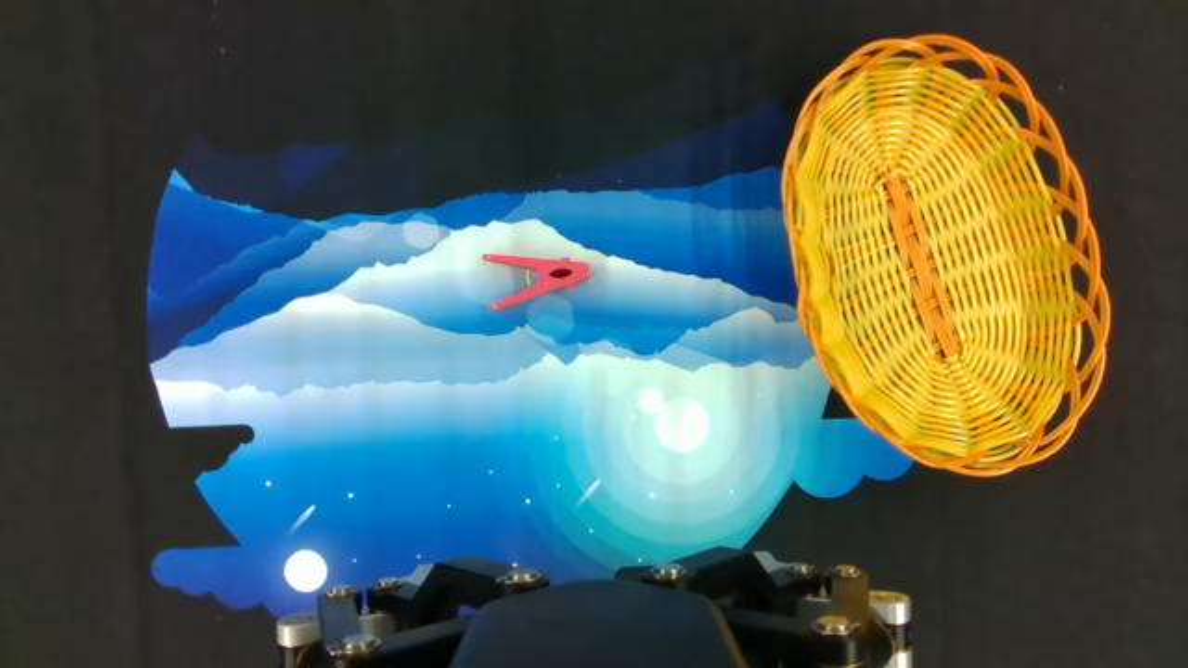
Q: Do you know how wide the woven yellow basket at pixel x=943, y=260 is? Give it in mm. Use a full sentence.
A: The true width of the woven yellow basket at pixel x=943, y=260 is 148 mm.
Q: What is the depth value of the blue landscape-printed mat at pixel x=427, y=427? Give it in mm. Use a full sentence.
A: The z-distance from the camera to the blue landscape-printed mat at pixel x=427, y=427 is 447 mm.
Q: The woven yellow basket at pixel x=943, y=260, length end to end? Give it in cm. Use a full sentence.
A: The estimated length of the woven yellow basket at pixel x=943, y=260 is 21.4 cm.
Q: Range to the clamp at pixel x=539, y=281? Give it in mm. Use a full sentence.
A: From the viewpoint of this photo, the clamp at pixel x=539, y=281 is 441 mm away.
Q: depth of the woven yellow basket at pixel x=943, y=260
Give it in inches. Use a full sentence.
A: The estimated depth of the woven yellow basket at pixel x=943, y=260 from the camera is 17.3 in.
